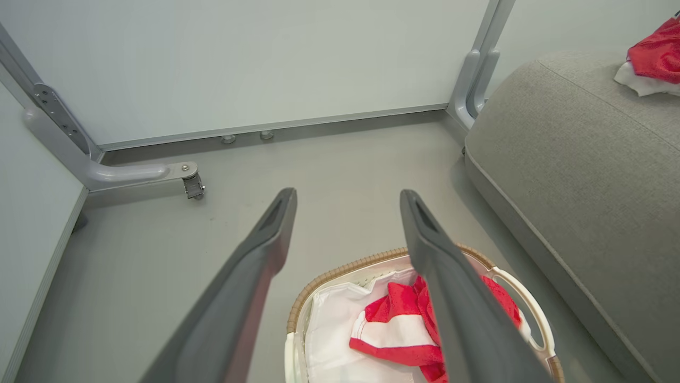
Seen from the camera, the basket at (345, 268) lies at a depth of 33 cm.
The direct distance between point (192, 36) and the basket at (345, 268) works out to 47 cm.
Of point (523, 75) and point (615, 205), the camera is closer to point (615, 205).
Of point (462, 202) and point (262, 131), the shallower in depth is point (462, 202).
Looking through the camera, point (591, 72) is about 36 cm away.
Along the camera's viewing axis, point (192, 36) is 45 cm out.
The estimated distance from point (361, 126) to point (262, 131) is 28 cm.
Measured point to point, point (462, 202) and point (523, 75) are 28 cm apart.
